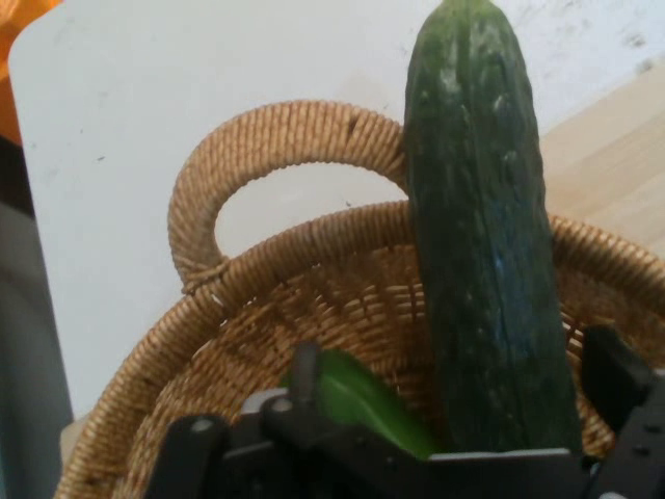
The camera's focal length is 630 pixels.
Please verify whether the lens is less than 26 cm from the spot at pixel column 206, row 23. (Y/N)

N

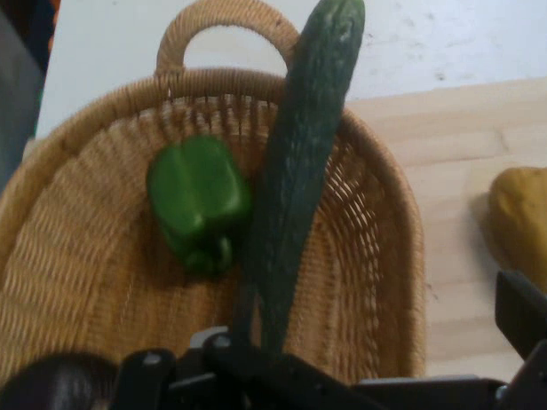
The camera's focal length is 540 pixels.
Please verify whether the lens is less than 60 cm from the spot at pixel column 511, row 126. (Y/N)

Y

